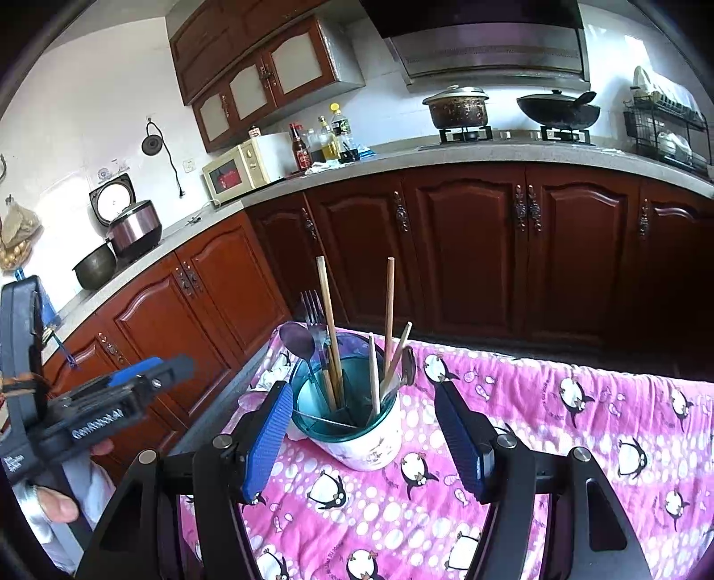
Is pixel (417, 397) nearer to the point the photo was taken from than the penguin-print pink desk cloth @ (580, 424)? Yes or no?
no

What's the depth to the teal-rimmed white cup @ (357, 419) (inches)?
It's 11.5 in away.

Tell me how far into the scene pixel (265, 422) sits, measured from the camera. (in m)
The camera is 0.093 m from pixel (265, 422).

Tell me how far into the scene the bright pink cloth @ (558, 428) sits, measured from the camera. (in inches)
About 10.0 in.

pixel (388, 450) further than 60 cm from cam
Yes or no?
no

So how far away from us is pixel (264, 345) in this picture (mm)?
Somewhere near 1406 mm.

